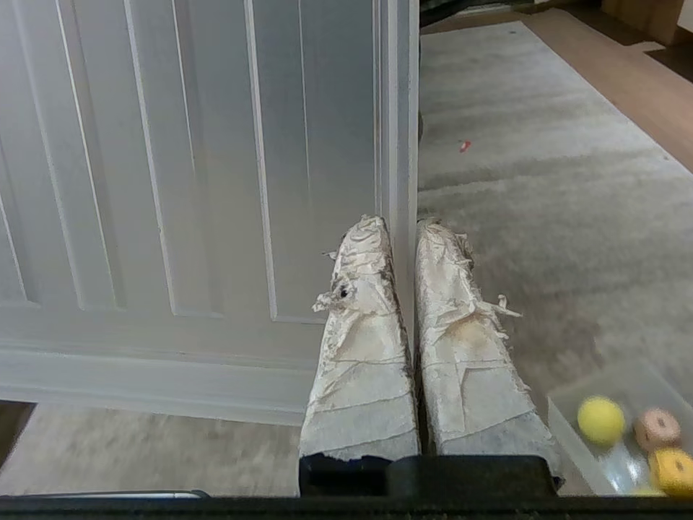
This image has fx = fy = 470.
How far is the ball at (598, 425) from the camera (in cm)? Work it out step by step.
True size ≈ 7.2 cm
Edge pixels: (590, 442), (611, 400)
Apparent size = √((611 - 590)² + (442 - 400)²) = 47 px
Distance from the camera = focal length · true size / apparent size = 470 · 7.2 / 47 = 72.0 cm
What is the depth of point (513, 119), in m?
1.481
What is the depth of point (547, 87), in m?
1.620
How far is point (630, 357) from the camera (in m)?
0.814
